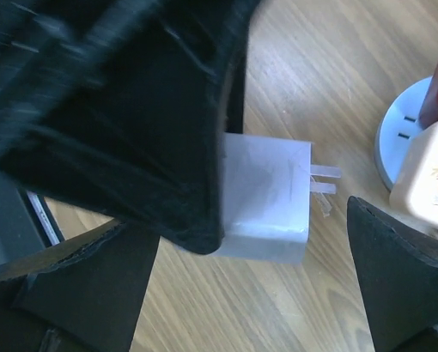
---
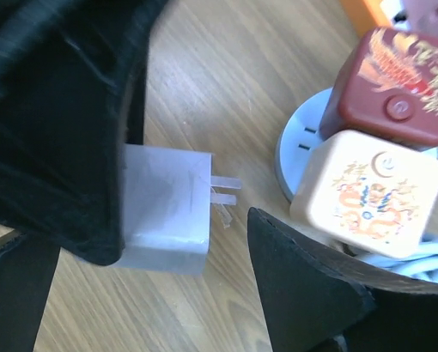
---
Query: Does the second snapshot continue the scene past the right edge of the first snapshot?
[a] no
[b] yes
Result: [b] yes
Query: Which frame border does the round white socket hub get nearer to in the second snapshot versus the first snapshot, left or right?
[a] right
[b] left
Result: [b] left
